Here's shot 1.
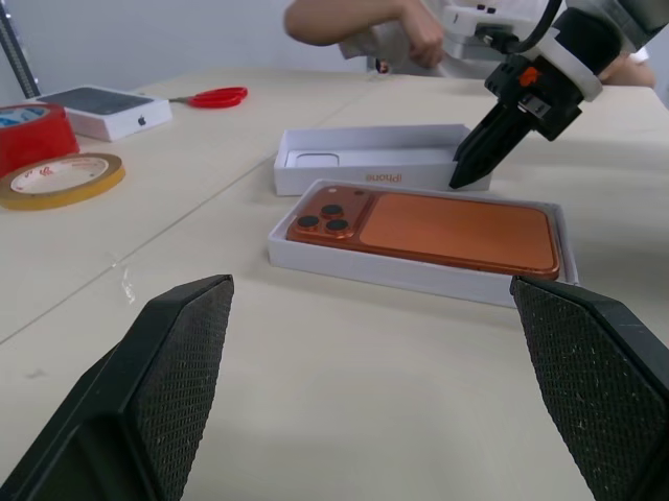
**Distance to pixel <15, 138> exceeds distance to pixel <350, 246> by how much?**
150 mm

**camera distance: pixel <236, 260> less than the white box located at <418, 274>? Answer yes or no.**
no

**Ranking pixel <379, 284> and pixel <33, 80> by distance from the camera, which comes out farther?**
pixel <33, 80>

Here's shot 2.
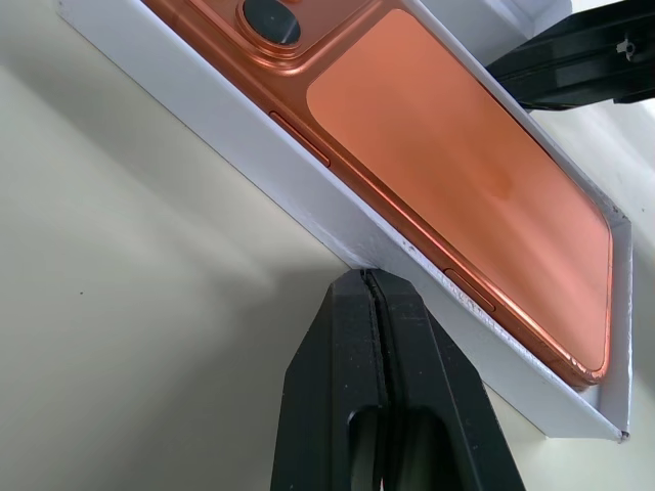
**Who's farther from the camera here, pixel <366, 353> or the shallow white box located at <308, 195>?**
the shallow white box located at <308, 195>

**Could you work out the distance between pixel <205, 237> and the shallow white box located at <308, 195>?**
25 mm

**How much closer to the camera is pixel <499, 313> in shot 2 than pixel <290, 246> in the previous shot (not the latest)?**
154 mm

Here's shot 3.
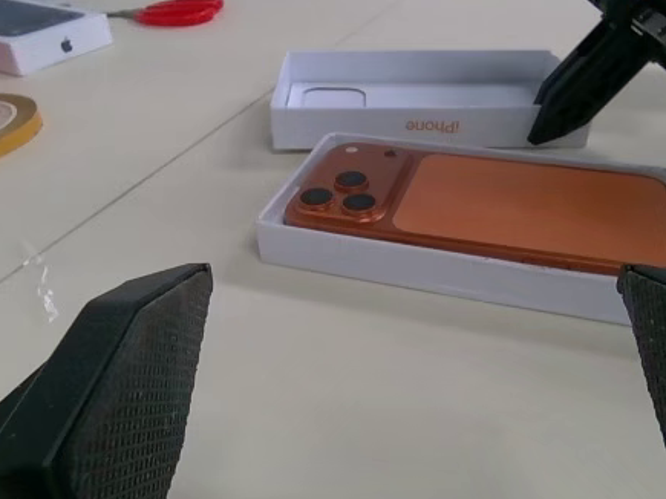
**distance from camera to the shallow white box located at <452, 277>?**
231 mm

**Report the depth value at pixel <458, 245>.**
230 mm

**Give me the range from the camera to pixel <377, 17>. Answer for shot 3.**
579 mm

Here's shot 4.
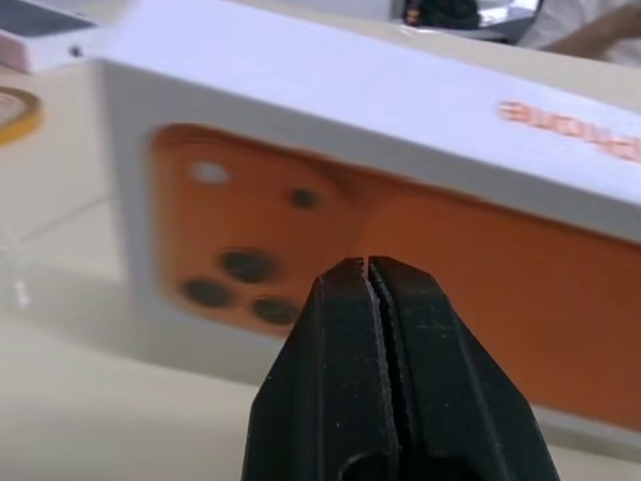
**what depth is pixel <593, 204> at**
114 mm

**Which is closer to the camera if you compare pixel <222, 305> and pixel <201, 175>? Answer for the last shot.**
pixel <201, 175>

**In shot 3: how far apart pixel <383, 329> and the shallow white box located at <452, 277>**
34 mm

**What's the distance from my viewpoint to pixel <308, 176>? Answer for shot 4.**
119 mm

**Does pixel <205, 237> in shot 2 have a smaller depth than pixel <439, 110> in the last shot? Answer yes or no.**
yes

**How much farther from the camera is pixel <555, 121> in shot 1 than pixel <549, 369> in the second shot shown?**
178 mm

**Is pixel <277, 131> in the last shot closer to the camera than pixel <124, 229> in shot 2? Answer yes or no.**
no

